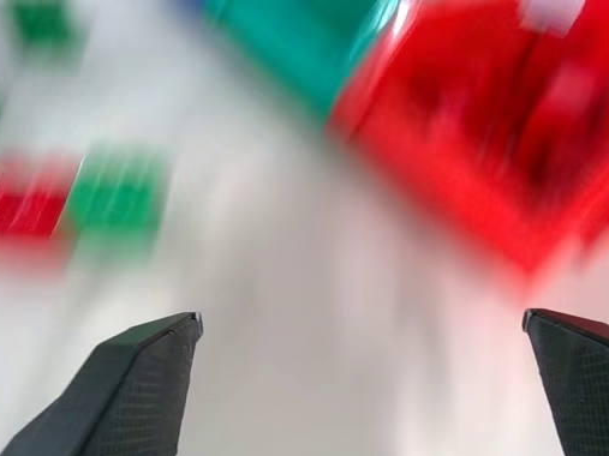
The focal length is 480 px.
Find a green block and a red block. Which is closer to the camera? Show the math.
Green block: pixel (118, 191), depth ≈ 19.3 cm
Red block: pixel (530, 135), depth ≈ 23.2 cm
Compare the depths: 19.3 < 23.2
Answer: green block
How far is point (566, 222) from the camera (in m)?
0.17
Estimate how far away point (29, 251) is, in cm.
19.7
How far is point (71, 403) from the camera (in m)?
0.06
